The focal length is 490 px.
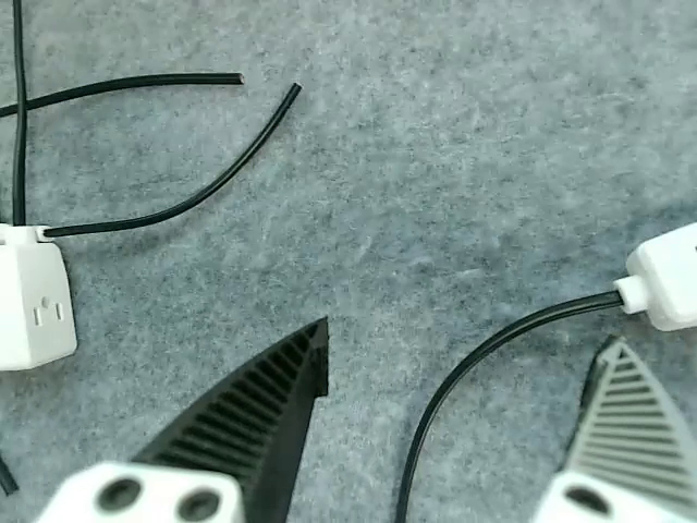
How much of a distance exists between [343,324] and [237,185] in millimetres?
72

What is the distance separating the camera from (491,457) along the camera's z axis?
17.5 centimetres

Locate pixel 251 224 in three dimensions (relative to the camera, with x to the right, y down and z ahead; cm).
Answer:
(-4.0, -1.5, 20.1)

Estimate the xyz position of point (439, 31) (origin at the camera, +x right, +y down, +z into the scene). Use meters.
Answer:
(0.035, -0.089, 0.191)

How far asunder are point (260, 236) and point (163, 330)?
57mm

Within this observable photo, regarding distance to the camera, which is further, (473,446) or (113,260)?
(113,260)

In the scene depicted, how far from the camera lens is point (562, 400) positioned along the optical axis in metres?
0.17

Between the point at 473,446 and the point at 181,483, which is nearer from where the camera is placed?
the point at 181,483

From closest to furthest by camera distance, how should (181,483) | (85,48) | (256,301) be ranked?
1. (181,483)
2. (256,301)
3. (85,48)

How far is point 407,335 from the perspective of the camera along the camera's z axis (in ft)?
0.60

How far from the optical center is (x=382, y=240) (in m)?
0.19

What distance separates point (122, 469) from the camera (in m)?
0.08

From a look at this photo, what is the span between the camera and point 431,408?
0.572ft

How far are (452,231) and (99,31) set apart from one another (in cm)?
18.4

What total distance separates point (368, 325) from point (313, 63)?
0.354 ft

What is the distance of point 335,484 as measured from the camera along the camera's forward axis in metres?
0.18

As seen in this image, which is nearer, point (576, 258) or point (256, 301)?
point (576, 258)

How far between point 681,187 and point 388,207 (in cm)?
10.1

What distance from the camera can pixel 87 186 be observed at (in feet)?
0.72

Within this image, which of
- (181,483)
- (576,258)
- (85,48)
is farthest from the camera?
(85,48)

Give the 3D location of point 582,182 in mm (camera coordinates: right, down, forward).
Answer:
(83, -28, 175)

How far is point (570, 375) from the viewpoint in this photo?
0.562 feet

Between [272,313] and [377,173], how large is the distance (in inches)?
2.70
